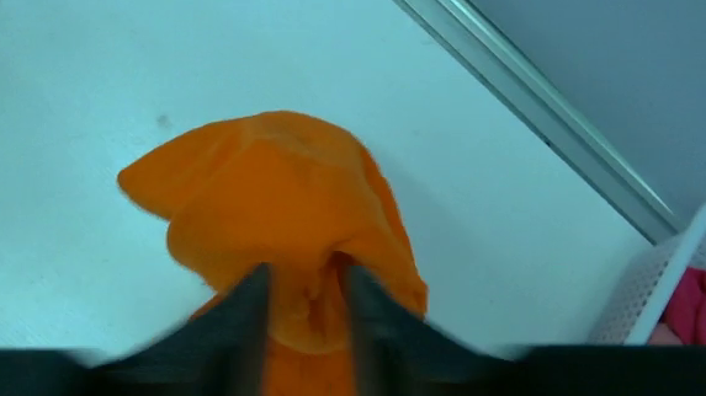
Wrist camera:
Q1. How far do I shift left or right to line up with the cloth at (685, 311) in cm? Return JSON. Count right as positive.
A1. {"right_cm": 31.8}

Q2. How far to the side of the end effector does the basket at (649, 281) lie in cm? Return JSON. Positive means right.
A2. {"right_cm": 29.2}

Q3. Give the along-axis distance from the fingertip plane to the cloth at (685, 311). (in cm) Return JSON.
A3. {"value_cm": 11.7}

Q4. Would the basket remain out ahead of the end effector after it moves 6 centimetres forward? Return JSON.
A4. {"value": true}

